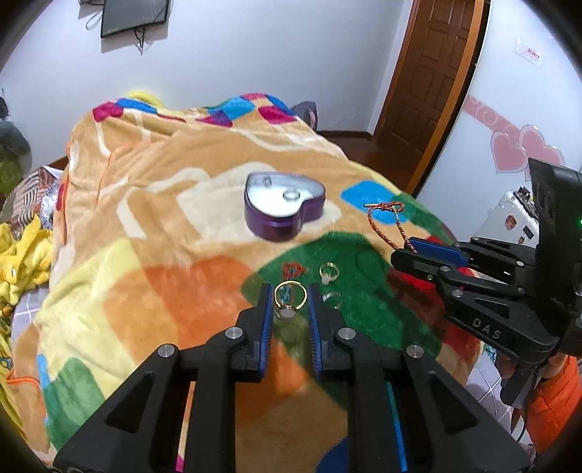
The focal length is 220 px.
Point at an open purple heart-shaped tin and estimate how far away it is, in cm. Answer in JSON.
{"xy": [284, 206], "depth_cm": 24.8}
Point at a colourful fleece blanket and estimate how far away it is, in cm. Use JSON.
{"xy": [153, 226], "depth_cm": 22.0}
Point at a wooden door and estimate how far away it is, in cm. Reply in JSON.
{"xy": [429, 84], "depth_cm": 126.7}
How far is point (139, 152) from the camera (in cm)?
38.0
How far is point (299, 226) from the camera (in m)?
0.24
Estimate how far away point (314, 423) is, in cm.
10.8
